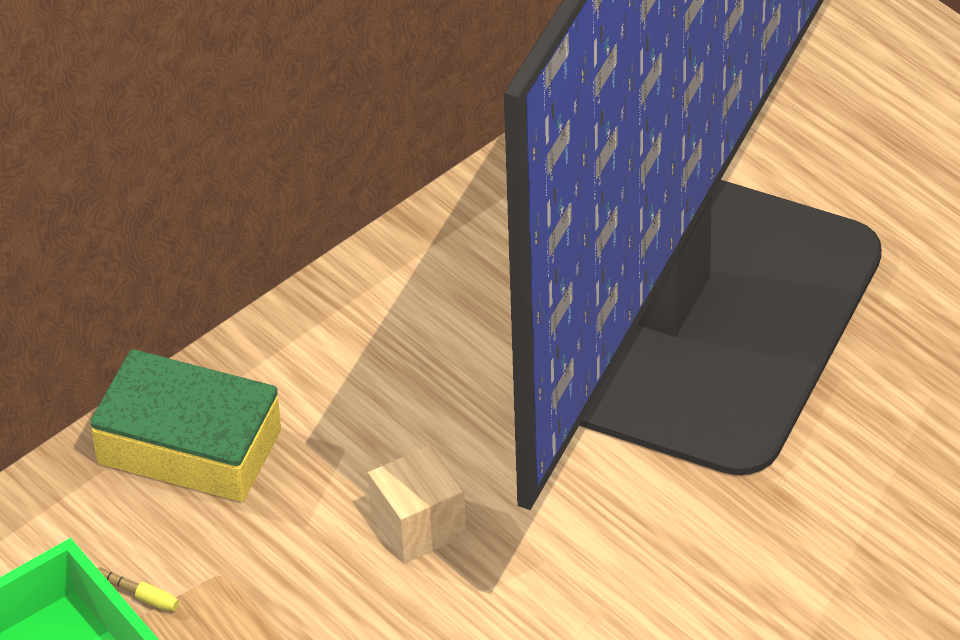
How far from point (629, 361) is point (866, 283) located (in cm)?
16.1

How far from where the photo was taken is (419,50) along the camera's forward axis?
2905mm

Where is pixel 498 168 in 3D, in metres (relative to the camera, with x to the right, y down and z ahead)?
(0.012, -0.097, 2.536)

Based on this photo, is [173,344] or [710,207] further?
[173,344]

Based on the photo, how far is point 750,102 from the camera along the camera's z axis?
7.807ft

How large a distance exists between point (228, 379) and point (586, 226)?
1.059ft

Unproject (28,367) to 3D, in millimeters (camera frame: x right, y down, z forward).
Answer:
(-318, 34, 2784)

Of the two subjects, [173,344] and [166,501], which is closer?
[166,501]

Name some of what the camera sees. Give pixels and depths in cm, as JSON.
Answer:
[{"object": "sponge", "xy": [186, 425], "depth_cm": 234.5}, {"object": "cube", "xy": [417, 504], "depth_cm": 229.6}]

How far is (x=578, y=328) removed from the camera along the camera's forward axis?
7.158 feet

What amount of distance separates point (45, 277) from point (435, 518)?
0.535m

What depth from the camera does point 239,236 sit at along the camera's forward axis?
9.433 feet

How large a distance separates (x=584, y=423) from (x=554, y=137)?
38.0 centimetres

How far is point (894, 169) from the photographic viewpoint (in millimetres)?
2526

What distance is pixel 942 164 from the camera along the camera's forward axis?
252.7cm

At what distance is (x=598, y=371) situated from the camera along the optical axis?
2.245 metres

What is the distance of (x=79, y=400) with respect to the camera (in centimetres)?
284.9

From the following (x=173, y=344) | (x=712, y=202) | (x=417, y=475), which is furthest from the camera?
(x=173, y=344)
